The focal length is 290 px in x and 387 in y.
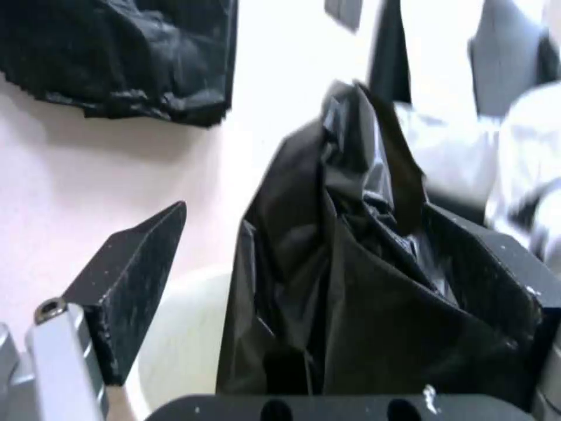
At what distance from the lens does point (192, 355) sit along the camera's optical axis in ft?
1.223

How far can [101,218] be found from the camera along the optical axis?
50.2 centimetres

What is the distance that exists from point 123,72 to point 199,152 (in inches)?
8.27

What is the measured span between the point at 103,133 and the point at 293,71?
442 mm

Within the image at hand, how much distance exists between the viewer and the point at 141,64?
41.7cm

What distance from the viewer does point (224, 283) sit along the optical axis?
393 millimetres

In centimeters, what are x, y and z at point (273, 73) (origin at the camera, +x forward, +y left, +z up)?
(68.1, 1.4, 24.7)

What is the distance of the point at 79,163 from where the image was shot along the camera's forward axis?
0.459 metres

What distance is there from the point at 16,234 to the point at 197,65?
33.4cm

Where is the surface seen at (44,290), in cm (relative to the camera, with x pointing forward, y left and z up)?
(46.9, 38.7, -9.8)

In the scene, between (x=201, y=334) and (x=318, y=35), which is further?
(x=318, y=35)

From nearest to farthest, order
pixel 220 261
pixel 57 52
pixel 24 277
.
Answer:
pixel 57 52
pixel 24 277
pixel 220 261

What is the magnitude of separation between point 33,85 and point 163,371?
324mm

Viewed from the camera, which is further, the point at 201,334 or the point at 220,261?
the point at 220,261

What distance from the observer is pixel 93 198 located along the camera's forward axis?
0.486 meters

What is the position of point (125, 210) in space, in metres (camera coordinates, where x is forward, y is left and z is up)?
(0.527, 0.283, 0.002)

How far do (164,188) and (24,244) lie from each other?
0.221 meters

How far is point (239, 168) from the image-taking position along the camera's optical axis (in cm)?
68.2

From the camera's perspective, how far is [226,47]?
509 mm

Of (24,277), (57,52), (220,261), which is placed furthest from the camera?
(220,261)

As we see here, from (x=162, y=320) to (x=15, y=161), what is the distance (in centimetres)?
29.7

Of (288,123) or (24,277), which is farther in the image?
(288,123)

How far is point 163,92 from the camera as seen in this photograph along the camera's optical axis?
17.48 inches
